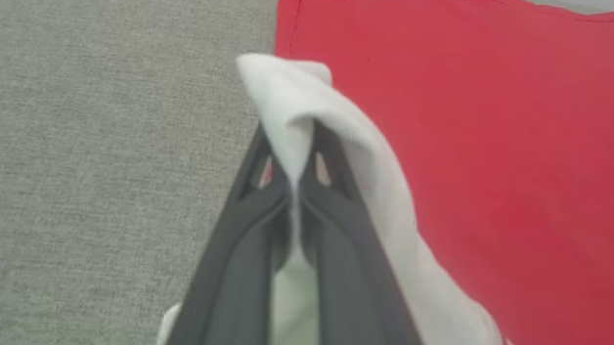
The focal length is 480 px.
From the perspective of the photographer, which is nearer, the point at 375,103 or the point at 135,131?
the point at 135,131

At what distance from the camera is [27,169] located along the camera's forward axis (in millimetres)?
199

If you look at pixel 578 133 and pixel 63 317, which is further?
pixel 578 133

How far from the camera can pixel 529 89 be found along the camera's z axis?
300mm

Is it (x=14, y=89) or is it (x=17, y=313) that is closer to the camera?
(x=17, y=313)

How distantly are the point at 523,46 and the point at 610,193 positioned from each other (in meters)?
0.132

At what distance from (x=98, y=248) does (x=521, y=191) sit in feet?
0.635

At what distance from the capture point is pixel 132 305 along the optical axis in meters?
0.177

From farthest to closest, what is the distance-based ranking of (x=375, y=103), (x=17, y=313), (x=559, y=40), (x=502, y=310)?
(x=559, y=40)
(x=375, y=103)
(x=502, y=310)
(x=17, y=313)

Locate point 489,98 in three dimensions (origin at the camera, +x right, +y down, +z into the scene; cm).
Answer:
(11.1, -4.5, 28.7)

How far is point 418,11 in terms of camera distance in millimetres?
345

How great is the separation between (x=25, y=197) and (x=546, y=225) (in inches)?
8.91

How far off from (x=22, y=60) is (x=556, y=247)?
0.272 metres

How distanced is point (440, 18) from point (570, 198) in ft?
0.543

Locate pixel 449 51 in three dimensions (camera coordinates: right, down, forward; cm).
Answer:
(9.6, -8.1, 31.4)

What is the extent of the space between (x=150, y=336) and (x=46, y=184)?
0.076 meters

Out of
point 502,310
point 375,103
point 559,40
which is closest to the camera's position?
point 502,310

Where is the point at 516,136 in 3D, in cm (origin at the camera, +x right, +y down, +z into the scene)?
(11.8, -2.0, 26.8)

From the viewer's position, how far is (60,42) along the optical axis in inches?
9.77

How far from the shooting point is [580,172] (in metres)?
0.258

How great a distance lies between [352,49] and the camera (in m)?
0.297

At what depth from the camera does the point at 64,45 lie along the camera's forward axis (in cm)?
24.8

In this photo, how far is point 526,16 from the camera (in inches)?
14.71
